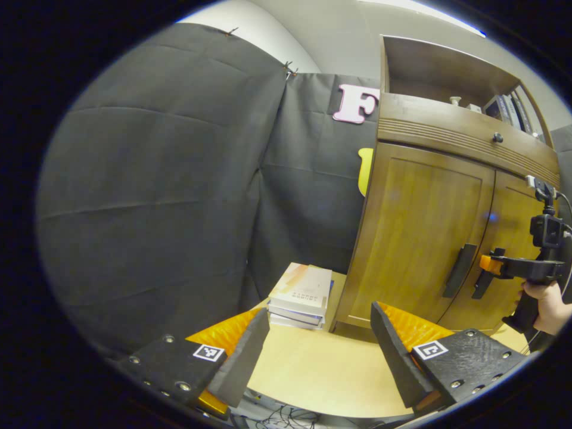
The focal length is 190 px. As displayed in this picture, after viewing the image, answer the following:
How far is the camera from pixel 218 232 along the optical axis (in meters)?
0.90

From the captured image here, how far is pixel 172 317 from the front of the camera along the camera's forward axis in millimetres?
692

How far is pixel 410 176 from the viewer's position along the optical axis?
0.37 metres

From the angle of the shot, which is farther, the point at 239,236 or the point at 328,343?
the point at 239,236

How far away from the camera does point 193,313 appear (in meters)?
0.81

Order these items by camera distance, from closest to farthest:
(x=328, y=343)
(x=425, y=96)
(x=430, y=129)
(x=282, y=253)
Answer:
(x=430, y=129), (x=328, y=343), (x=425, y=96), (x=282, y=253)

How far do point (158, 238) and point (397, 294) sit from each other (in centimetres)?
88.0

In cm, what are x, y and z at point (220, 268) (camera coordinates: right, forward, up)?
(-35.6, 93.9, -32.0)

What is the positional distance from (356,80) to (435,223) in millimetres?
1261

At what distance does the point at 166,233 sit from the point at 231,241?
36.3 centimetres

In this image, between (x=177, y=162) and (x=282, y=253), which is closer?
(x=177, y=162)

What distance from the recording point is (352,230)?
1030 millimetres

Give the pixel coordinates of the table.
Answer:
[317,381]

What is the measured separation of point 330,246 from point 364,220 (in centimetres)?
68.3

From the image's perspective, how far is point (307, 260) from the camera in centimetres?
112.9

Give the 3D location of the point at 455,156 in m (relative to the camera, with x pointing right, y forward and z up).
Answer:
(0.398, 0.300, 0.166)

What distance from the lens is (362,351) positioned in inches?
16.67

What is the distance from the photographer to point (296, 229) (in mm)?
1128
